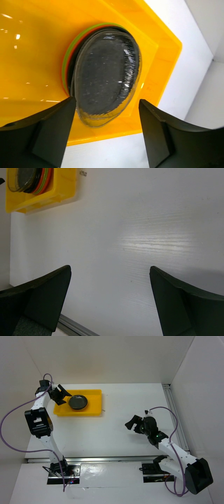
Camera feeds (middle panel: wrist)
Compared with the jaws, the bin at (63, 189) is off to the left.
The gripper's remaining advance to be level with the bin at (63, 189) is 0.24m.
